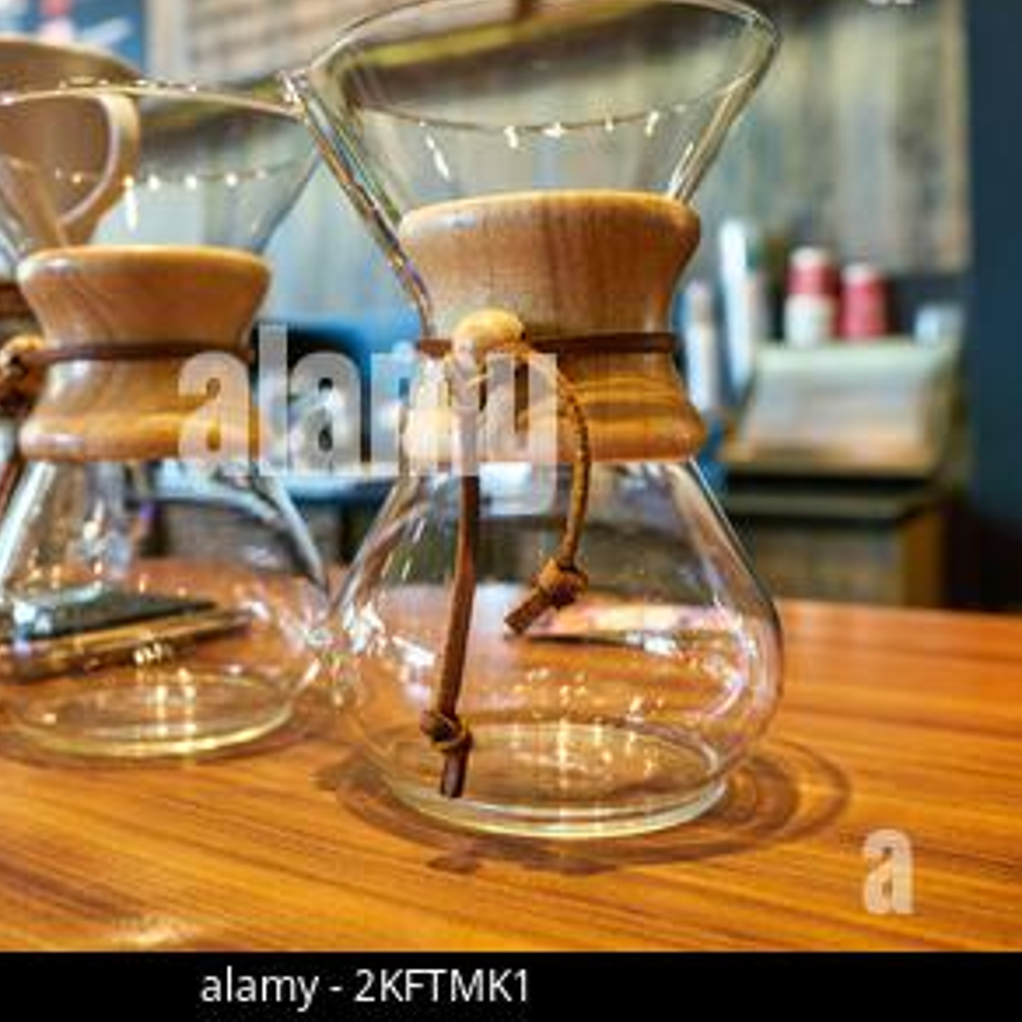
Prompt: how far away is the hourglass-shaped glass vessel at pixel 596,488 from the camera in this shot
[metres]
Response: Its depth is about 0.448 metres.

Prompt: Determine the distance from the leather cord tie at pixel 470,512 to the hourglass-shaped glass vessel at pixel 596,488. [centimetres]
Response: It comes to 5.5 centimetres.

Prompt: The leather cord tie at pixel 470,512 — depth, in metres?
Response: 0.406 metres, roughly.

